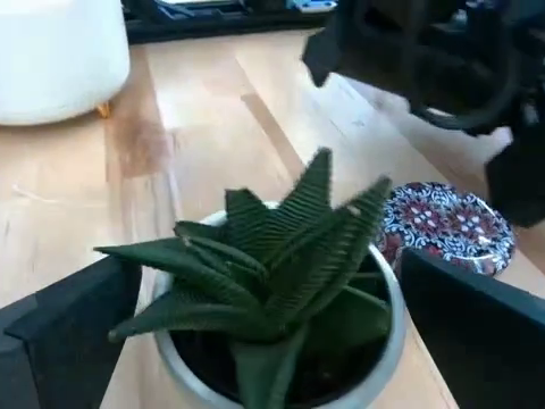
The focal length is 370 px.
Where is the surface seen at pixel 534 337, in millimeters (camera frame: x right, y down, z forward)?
(45, 23, 67)

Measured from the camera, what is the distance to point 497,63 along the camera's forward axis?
22.0 cm

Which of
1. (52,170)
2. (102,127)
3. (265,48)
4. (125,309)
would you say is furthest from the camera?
(265,48)

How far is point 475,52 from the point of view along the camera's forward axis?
0.725 ft

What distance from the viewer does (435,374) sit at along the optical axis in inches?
6.72

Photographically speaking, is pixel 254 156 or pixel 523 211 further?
pixel 254 156

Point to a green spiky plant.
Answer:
(276, 297)

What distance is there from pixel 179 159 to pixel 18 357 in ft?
0.730

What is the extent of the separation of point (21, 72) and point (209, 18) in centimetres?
24.7

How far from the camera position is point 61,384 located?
0.213 ft

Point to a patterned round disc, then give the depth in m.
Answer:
(446,228), 0.173 m

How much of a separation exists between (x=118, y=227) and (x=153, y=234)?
23 mm

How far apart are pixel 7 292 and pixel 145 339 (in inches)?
3.15

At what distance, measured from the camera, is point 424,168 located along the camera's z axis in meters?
0.278

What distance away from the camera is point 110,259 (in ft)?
0.299

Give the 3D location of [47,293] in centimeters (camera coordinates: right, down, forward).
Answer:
(-4.6, 1.8, 7.1)

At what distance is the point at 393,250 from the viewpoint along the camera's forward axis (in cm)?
16.5

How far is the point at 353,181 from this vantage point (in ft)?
0.858

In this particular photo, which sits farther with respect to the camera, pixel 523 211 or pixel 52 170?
pixel 52 170
